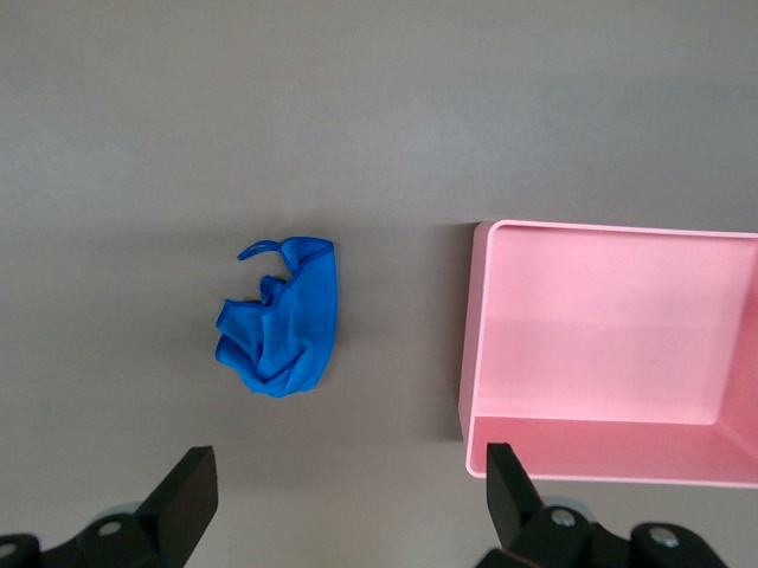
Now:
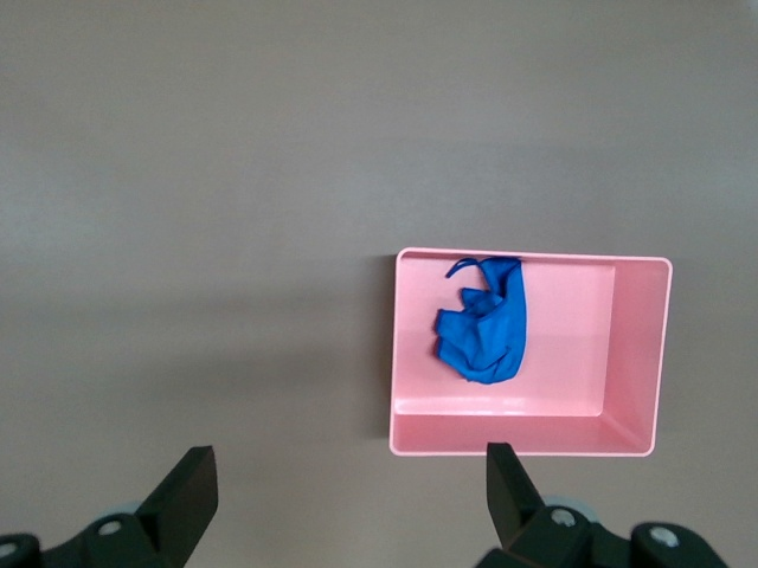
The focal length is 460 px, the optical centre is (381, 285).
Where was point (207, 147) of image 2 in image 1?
[237, 81]
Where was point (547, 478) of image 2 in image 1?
[640, 493]
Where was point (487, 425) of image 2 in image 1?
[576, 434]
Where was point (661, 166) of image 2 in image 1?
out of view
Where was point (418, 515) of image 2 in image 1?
[484, 527]
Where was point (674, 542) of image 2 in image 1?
on the gripper
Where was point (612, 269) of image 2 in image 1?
[751, 248]
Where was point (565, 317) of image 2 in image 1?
[682, 306]
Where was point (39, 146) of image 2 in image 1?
[25, 78]
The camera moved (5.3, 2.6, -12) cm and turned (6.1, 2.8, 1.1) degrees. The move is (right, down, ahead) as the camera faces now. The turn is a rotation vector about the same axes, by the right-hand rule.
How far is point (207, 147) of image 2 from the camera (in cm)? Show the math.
In image 1: (237, 81)
Lens distortion: small
Corrected for the turn = (237, 81) rotated by (-6.1, -2.8, -1.1) degrees = (215, 137)
Shift in y = 137 - 147 = -10 px
Pixels from centre = 137 - 285 = -148 px
Depth = (focal length * move down - pixels from centre * move ahead) / shift = (460 * 2.6 - (-148) * (-12)) / (-10) = (1196 - 1776) / (-10) = -580 / (-10) = 58.0 cm
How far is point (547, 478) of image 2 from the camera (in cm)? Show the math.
In image 1: (640, 493)
Lens distortion: small
Corrected for the turn = (640, 493) rotated by (-6.1, -2.8, -1.1) degrees = (629, 543)
Shift in x = 629 - 547 = 82 px
Pixels from centre = 629 - 381 = 248 px
Depth = (focal length * move right - pixels from centre * move ahead) / shift = (460 * 5.3 - 248 * (-12)) / 82 = (2438 - (-2976)) / 82 = 5414 / 82 = 66.0 cm
